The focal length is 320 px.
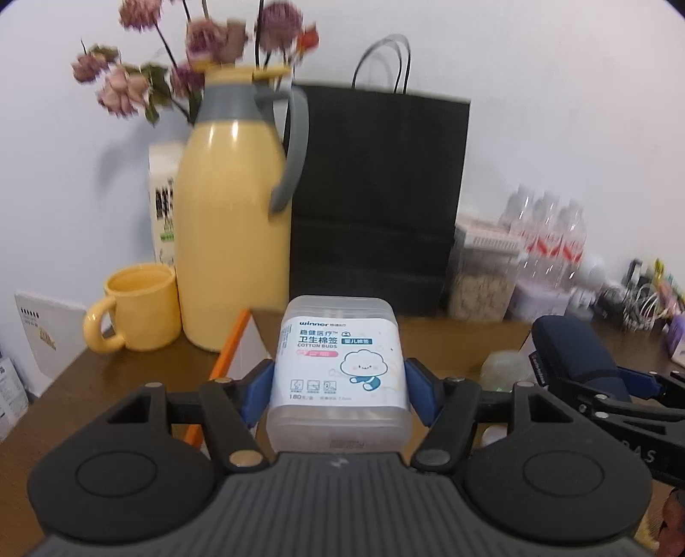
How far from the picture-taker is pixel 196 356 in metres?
0.338

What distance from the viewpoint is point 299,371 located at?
12.4 cm

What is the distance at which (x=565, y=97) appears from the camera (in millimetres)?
431

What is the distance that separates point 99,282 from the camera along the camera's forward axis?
0.620 metres

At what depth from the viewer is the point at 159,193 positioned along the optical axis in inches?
14.24

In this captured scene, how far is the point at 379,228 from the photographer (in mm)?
448

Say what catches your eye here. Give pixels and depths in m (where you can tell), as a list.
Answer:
- yellow mug [141, 306]: 0.309 m
- yellow thermos jug [231, 240]: 0.307 m
- black paper bag [377, 202]: 0.436 m
- blue pouch [574, 356]
- brown table [107, 386]: 0.262 m

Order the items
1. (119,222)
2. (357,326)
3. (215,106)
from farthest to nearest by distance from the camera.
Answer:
(119,222), (215,106), (357,326)

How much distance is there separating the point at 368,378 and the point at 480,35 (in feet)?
2.016

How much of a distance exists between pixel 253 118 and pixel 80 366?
1.125 feet

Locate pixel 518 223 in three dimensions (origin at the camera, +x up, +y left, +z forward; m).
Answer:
(0.113, -0.321, 0.508)

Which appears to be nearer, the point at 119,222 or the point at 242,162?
the point at 242,162

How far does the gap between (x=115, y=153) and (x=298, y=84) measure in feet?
1.417

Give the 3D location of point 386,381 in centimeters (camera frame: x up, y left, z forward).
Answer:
(-3.7, -1.8, 12.1)

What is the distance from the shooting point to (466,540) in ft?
0.119

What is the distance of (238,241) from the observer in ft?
1.013

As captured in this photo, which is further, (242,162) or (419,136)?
(419,136)

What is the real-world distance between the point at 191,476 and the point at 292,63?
1.144 feet
